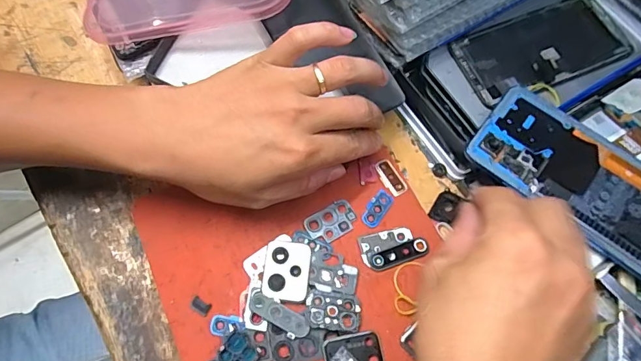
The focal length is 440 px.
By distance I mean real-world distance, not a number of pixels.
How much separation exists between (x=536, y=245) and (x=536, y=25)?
23.2 cm

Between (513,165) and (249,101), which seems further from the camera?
(513,165)

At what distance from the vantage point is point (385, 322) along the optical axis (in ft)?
1.015

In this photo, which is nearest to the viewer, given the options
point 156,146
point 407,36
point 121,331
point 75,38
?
point 156,146

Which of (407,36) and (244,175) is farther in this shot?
(407,36)

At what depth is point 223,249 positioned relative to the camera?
0.317 meters

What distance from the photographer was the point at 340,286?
0.314m

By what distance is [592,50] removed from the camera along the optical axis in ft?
1.213

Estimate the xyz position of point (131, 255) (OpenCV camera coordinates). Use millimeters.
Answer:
(-138, 54, 314)

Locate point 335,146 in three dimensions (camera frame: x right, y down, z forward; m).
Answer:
(0.009, -0.022, 0.288)

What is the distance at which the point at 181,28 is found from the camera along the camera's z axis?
1.084ft

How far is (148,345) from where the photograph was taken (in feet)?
0.963

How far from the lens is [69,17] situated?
0.384m

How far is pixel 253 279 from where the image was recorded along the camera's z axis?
0.311 m

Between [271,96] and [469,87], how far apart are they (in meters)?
0.172

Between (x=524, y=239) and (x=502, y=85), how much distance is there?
17.3 centimetres

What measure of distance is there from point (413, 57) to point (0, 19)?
0.366 meters

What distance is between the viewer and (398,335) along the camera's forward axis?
1.010 ft

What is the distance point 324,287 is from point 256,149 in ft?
0.368

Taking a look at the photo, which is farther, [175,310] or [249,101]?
[175,310]

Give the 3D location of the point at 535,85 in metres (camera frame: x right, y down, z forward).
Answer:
(0.164, -0.074, 0.355)

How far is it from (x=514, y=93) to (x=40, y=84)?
0.325 meters

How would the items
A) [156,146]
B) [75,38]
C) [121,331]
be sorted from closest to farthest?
[156,146] < [121,331] < [75,38]
